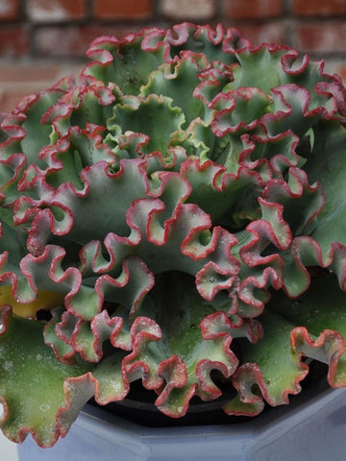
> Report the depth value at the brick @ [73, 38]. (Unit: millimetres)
1988 mm
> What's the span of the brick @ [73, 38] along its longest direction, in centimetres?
18.0 cm
